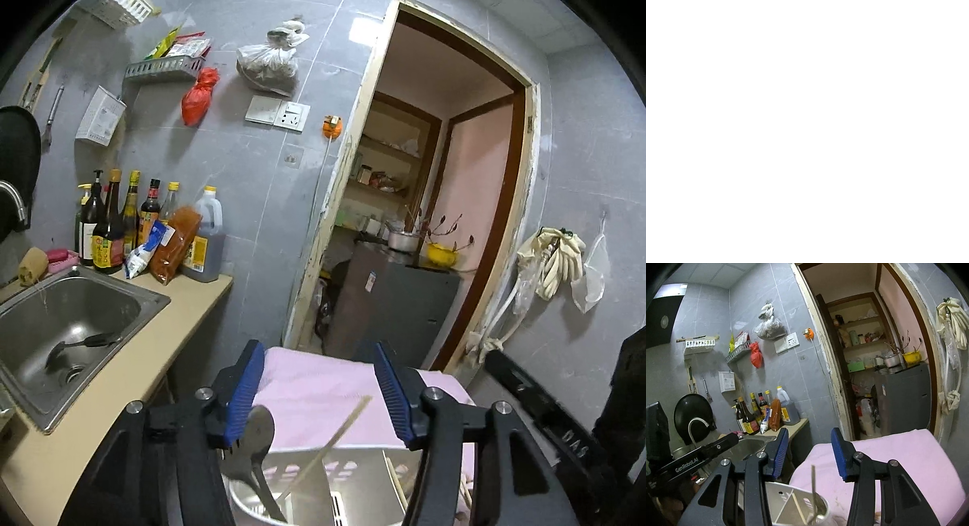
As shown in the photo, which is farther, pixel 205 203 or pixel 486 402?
pixel 486 402

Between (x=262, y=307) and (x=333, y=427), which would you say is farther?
(x=262, y=307)

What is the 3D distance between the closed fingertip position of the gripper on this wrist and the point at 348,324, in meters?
1.329

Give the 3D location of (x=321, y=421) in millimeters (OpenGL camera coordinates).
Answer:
(3, -200, -317)

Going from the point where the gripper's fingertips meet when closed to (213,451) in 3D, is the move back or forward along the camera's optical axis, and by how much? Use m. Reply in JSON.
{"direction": "back", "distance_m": 0.076}

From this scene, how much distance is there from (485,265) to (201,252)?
1043mm

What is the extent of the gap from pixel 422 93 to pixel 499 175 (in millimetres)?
1163

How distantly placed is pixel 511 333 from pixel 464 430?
1.002 m

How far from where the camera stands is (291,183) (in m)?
0.655

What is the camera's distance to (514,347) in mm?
736

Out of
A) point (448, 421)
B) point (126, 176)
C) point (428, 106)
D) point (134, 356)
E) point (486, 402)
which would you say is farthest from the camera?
point (428, 106)

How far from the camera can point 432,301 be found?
4.048ft

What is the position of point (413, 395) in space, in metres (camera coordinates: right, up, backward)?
(0.034, -0.041, -0.078)

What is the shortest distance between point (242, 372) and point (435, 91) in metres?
2.436

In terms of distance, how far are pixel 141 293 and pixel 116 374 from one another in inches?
10.50

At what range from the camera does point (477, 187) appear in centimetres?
120.8

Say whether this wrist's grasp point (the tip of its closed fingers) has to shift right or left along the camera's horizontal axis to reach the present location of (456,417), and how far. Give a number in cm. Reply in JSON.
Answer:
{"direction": "right", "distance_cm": 4.4}

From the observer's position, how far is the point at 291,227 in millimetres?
698

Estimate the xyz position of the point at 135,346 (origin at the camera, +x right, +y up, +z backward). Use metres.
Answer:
(-0.309, -0.107, -0.322)

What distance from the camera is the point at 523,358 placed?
679mm

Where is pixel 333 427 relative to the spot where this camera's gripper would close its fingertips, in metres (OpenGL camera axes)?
(0.020, -0.173, -0.183)

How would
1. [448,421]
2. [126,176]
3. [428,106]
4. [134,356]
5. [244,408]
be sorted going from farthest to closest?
1. [428,106]
2. [126,176]
3. [134,356]
4. [244,408]
5. [448,421]

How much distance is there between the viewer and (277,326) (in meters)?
0.795

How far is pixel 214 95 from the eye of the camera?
541mm

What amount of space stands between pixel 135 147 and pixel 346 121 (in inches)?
27.11

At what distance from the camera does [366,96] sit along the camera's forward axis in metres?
0.585

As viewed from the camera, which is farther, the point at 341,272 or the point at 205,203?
the point at 341,272
